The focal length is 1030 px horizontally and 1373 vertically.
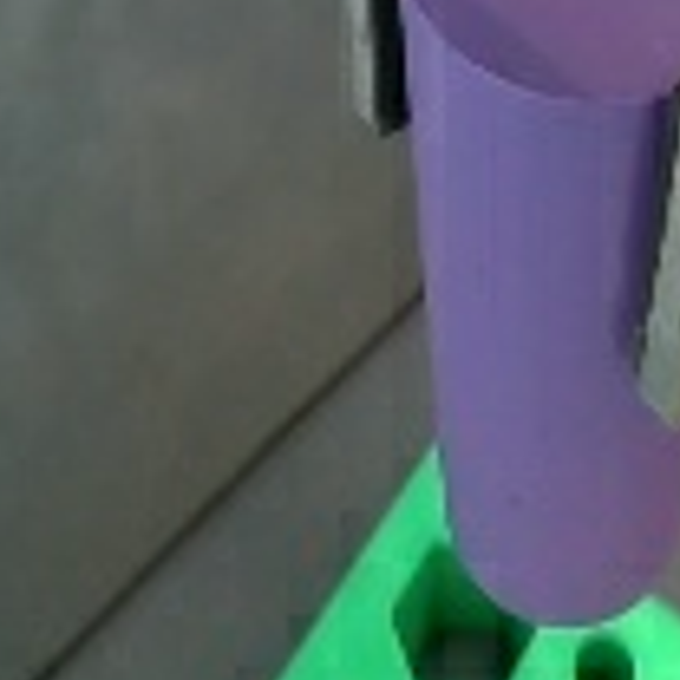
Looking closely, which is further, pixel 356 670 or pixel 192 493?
pixel 192 493

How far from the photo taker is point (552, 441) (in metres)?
0.159

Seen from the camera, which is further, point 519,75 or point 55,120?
point 55,120

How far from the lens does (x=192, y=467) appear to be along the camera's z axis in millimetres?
457

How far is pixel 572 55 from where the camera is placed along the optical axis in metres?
0.122

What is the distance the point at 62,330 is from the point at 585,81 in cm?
34.5

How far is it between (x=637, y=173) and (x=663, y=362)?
0.023 meters

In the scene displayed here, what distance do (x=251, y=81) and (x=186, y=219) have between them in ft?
0.183

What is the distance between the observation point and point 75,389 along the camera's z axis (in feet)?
1.434

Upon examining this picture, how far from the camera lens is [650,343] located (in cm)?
14.1

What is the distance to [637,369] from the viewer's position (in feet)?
0.488

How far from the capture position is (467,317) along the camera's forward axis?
155 millimetres

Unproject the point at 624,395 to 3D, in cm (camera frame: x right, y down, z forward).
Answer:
(4.3, 0.6, 15.2)

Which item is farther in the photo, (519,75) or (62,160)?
(62,160)

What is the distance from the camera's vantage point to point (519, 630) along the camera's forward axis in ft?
1.285

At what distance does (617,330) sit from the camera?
0.475 ft

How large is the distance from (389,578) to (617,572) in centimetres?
20.4

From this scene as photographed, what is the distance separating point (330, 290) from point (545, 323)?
1.123 feet

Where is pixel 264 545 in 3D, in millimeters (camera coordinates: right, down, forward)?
(-32, 67, 451)

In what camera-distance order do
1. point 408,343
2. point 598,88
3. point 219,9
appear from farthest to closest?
point 408,343
point 219,9
point 598,88

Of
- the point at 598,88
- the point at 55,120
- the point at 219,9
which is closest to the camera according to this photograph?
the point at 598,88

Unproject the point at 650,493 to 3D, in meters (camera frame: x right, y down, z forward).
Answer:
(0.053, 0.020, 0.169)
